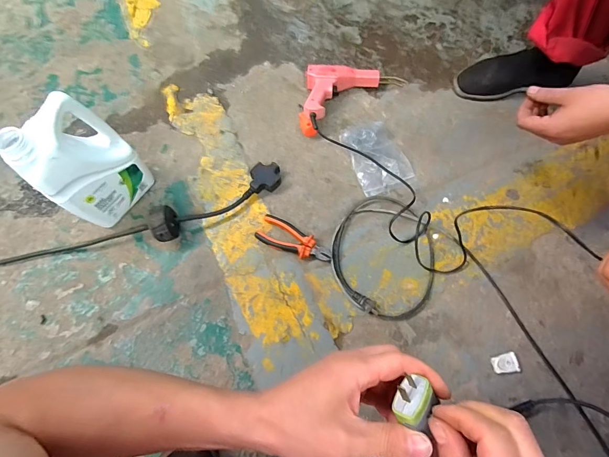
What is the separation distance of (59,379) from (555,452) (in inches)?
27.29

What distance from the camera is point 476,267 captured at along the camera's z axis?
63.6 centimetres

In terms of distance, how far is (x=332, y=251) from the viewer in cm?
65.6

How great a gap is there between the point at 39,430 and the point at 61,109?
44.9 centimetres

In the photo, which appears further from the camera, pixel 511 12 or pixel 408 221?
pixel 511 12

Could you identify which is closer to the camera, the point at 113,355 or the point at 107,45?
the point at 113,355

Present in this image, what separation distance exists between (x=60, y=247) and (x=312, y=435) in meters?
0.69

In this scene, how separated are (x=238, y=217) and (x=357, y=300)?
0.958 ft

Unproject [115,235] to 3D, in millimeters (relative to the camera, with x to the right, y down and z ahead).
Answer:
(-387, 14, 686)

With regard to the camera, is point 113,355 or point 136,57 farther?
point 136,57

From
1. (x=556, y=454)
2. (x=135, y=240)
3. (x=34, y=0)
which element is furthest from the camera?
(x=34, y=0)

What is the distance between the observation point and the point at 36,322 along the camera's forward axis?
640mm

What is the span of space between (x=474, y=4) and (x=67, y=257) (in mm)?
1161

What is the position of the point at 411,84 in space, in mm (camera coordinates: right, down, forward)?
(251, -339, 791)

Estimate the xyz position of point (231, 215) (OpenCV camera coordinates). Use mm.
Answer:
(-151, -28, 697)

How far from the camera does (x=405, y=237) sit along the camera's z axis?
66.1 cm

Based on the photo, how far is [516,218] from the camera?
0.68 meters

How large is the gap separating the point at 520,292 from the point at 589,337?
127 mm

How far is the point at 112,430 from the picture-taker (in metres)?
0.28

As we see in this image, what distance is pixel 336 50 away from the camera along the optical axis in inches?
33.53

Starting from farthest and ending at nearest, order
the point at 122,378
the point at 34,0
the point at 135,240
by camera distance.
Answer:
the point at 34,0 → the point at 135,240 → the point at 122,378

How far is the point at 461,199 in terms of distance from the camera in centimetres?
69.3

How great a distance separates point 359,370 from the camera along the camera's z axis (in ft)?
0.87
